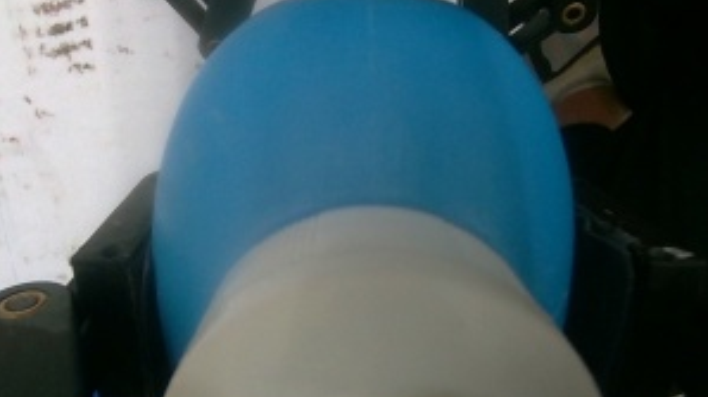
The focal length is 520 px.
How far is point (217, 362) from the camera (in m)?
0.050
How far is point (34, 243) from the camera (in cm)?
31.0
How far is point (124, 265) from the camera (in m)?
0.073
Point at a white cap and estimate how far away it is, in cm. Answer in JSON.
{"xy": [378, 353], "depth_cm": 4.7}
